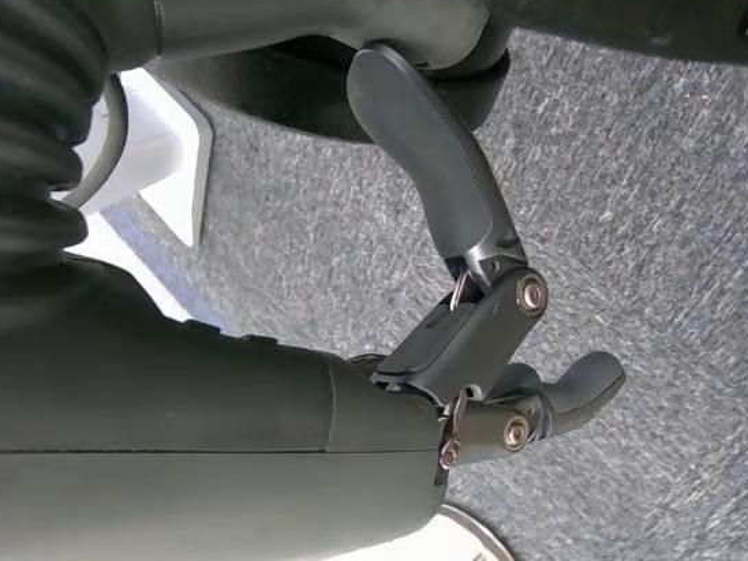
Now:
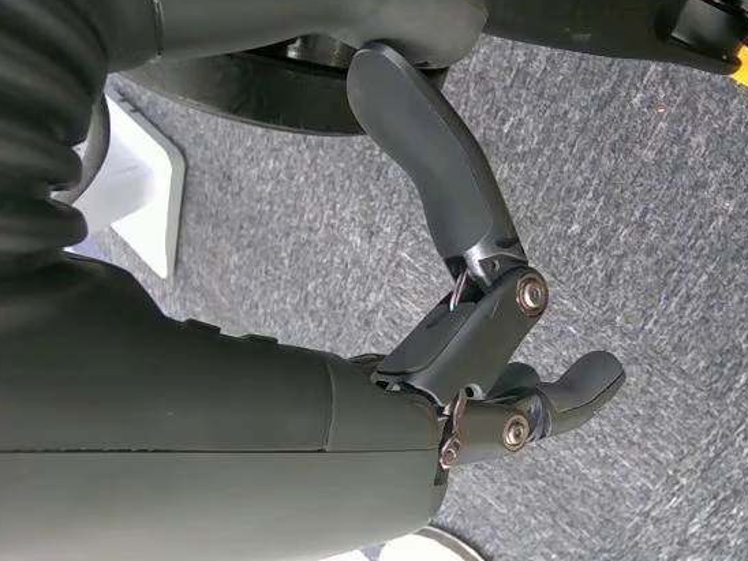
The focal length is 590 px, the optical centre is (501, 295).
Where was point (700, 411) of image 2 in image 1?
[727, 407]
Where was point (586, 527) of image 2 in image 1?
[603, 515]
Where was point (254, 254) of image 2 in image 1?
[279, 226]
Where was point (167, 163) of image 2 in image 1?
[194, 131]
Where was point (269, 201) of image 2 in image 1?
[295, 174]
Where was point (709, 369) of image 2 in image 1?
[738, 365]
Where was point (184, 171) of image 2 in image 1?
[212, 140]
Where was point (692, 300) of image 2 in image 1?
[726, 295]
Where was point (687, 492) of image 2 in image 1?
[708, 487]
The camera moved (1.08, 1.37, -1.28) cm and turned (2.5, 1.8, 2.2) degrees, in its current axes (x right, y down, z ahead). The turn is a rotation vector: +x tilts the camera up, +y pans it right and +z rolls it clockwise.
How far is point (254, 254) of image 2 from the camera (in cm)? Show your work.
Match in image 1: (279, 226)
Lens distortion: small
Corrected for the turn = (279, 226) rotated by (-2.5, -1.8, -2.2) degrees = (256, 260)
Parallax in y = 260 - 254 = 6 px, too small to triangulate
Estimated depth ≈ 115.6 cm
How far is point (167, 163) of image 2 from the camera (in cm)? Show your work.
Match in image 1: (194, 131)
Lens distortion: small
Corrected for the turn = (194, 131) rotated by (-2.5, -1.8, -2.2) degrees = (168, 168)
Parallax in y = 168 - 163 = 5 px, too small to triangulate
Estimated depth ≈ 116.9 cm
